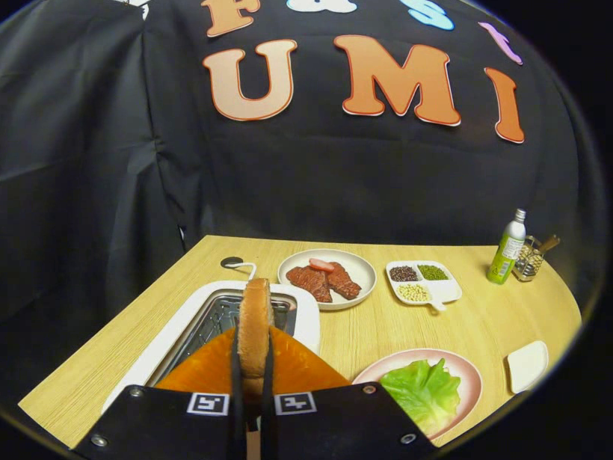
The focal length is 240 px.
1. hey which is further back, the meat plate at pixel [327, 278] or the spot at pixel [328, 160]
The spot at pixel [328, 160].
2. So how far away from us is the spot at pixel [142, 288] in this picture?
28.1 inches.
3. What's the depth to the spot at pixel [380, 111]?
23.8 inches.
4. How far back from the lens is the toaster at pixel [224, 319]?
8.8 inches.
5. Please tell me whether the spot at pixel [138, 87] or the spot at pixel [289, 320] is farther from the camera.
The spot at pixel [138, 87].
